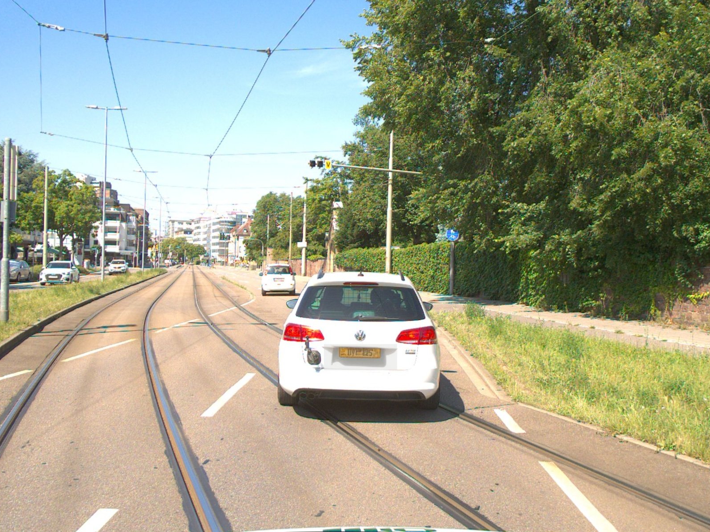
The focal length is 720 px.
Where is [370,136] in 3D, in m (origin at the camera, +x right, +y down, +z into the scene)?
(1.57, -12.33, 71.26)

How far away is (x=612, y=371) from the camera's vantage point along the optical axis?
10696mm

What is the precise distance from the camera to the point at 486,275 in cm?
3126

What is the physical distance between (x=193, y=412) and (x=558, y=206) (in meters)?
17.6

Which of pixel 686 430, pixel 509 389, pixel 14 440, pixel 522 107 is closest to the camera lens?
pixel 14 440

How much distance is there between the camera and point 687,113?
1816 cm

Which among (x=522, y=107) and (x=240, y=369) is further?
(x=522, y=107)

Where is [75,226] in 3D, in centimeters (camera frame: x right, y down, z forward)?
(-3103, -418, 7898)

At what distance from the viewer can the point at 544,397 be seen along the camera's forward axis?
28.4ft

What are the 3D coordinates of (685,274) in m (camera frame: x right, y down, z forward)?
(8.63, 0.21, 18.89)

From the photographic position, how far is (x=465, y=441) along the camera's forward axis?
6.62 metres

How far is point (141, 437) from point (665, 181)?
51.3 ft

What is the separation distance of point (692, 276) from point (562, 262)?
5.72 metres

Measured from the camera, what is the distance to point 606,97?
60.0 feet

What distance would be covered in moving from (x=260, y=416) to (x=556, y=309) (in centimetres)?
1814

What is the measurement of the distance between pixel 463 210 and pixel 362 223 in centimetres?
3260

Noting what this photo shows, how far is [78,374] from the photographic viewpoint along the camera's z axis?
33.0 ft

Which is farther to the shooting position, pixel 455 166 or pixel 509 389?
pixel 455 166

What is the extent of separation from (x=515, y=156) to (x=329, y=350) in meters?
16.1

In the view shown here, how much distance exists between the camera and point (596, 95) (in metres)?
18.6

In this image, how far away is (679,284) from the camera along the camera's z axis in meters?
18.9

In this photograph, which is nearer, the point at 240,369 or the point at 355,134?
the point at 240,369

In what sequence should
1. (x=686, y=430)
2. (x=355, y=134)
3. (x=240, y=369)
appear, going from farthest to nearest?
(x=355, y=134), (x=240, y=369), (x=686, y=430)
